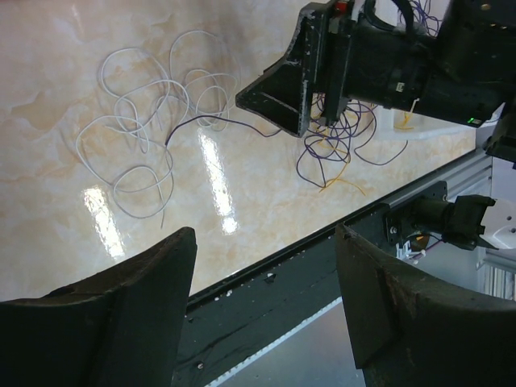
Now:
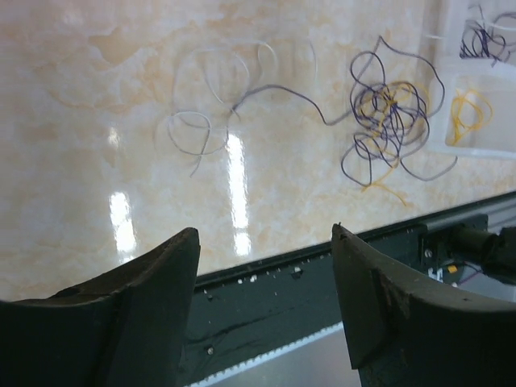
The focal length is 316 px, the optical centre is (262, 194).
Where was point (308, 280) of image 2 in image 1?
[282, 282]
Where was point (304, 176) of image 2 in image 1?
[261, 190]
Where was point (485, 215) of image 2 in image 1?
[444, 181]
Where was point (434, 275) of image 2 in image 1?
[402, 248]
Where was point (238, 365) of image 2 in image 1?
[229, 371]
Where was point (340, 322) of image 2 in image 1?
[320, 312]
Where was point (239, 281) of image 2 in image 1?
[216, 299]
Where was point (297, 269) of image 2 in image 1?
[269, 275]
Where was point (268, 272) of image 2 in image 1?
[242, 284]
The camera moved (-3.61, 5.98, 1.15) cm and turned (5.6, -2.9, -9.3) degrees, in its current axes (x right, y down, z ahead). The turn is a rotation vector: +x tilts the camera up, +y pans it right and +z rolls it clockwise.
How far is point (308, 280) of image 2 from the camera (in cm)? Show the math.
Match in image 1: (282, 282)
Lens distortion: small
With the camera's turn undone = (282, 282) rotated by (-5.6, 2.9, 9.3) degrees = (281, 320)
Disparity in y = 320 - 280 = 40 px
Pixels from centre = 320 - 194 = 126 px
Depth = (focal length * move down - pixels from centre * move ahead) / disparity = (316 * 5.98 - 126 * 1.15) / 40 = (1889.68 - 144.9) / 40 = 1744.78 / 40 = 43.6 cm
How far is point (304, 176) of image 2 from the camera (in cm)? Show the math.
Match in image 1: (261, 190)
Lens distortion: small
With the camera's turn undone = (261, 190) rotated by (-5.6, 2.9, 9.3) degrees = (275, 222)
Disparity in y = 222 - 176 = 46 px
Pixels from centre = 222 - 194 = 28 px
Depth = (focal length * move down - pixels from centre * move ahead) / disparity = (316 * 5.98 - 28 * 1.15) / 46 = (1889.68 - 32.2) / 46 = 1857.48 / 46 = 40.4 cm
